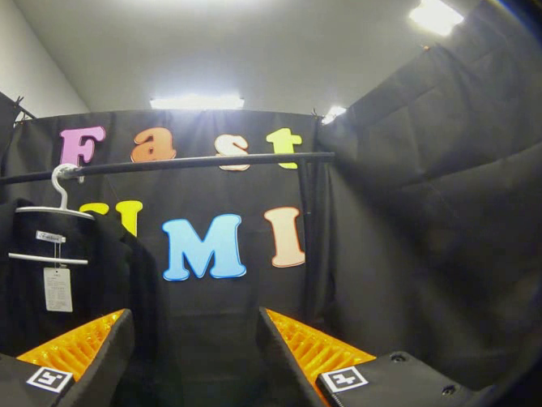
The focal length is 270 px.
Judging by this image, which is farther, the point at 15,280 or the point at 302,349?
the point at 15,280

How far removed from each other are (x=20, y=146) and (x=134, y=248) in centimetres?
117.4

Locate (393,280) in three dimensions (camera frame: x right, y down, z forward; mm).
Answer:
(453, 297, 816)

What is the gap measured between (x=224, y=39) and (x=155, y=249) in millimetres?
2145

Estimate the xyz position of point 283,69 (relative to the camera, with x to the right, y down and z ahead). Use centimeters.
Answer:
(23.2, -156.8, 240.8)

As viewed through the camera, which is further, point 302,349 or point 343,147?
point 343,147

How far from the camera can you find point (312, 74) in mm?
2509

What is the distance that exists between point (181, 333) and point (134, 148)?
3.180 ft

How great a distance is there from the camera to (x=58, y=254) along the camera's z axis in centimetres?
31.0

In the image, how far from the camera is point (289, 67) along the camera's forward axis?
2386 millimetres

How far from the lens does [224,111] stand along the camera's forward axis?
4.378ft

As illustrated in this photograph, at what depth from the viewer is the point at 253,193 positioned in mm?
1139

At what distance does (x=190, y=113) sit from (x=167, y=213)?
2.173 feet

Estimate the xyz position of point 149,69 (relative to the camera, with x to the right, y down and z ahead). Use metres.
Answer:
(-1.126, -1.573, 2.103)

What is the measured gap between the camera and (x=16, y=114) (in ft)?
2.78

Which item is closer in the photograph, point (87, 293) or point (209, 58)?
point (87, 293)

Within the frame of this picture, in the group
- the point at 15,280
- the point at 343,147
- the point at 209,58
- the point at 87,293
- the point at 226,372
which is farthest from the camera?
the point at 209,58

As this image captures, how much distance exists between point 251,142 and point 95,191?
2.628ft

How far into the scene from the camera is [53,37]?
1265 millimetres

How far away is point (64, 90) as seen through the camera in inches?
71.66

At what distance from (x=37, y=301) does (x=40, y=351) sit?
1.163 ft

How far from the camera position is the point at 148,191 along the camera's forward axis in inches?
40.49

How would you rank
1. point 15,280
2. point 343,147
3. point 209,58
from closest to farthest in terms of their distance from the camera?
point 15,280
point 343,147
point 209,58
